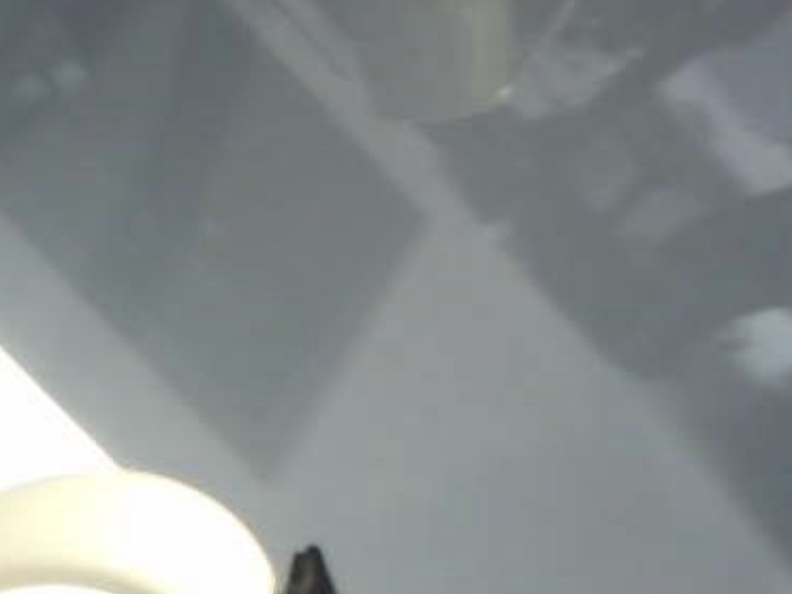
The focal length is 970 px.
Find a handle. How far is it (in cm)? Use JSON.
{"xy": [144, 537], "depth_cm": 8.6}
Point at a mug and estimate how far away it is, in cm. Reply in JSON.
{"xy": [428, 5], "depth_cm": 29.5}
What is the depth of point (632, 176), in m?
0.30
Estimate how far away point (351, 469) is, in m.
0.37
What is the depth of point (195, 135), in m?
0.33
